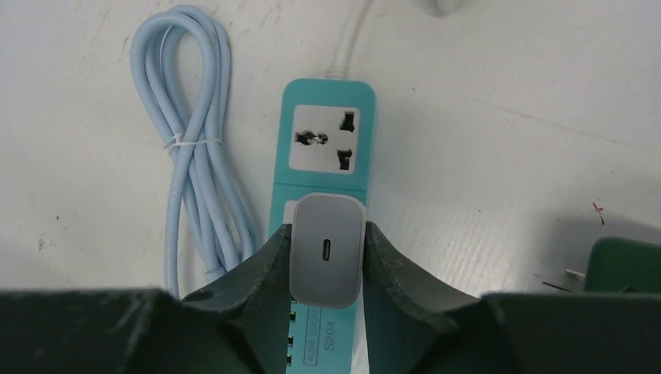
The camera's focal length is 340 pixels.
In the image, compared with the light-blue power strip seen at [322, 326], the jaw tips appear higher.
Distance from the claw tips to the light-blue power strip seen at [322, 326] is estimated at 53 mm.
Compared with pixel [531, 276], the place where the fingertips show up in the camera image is higher.
